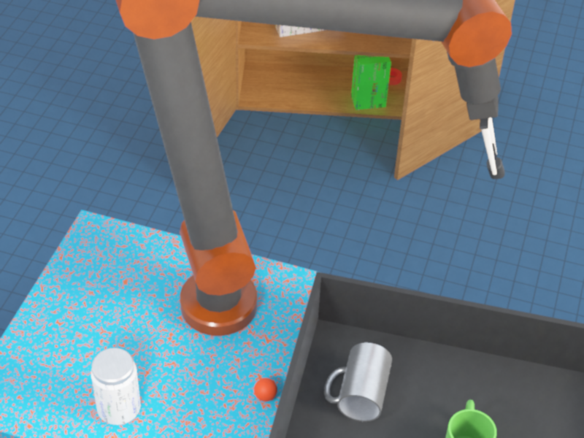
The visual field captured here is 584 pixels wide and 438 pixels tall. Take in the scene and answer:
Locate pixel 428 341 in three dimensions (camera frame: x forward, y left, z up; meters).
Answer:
(2.019, -0.241, -0.217)

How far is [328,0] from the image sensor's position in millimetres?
1627

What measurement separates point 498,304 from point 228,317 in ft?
3.596

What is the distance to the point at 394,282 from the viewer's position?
293.7 centimetres

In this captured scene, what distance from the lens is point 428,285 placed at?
115.41 inches

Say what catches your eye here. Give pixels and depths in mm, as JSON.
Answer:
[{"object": "ball", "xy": [265, 389], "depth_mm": 1899}, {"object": "plug", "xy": [498, 168], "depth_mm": 1995}]

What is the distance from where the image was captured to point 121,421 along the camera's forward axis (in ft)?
6.148

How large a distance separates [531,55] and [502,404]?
1906mm

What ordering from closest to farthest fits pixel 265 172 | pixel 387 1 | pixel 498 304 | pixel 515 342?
1. pixel 387 1
2. pixel 515 342
3. pixel 498 304
4. pixel 265 172

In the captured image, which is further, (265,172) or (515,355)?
(265,172)

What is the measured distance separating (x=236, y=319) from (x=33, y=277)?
107.2 centimetres

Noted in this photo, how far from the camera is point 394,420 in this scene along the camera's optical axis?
6.247 ft

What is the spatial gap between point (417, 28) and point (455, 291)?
4.280 ft

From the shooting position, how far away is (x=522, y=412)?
1.922m

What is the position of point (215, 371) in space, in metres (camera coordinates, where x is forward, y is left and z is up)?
(1.965, 0.131, -0.263)

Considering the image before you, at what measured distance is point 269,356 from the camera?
1.990 metres

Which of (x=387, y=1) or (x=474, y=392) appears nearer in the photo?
(x=387, y=1)

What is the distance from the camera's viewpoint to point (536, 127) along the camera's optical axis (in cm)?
336.5
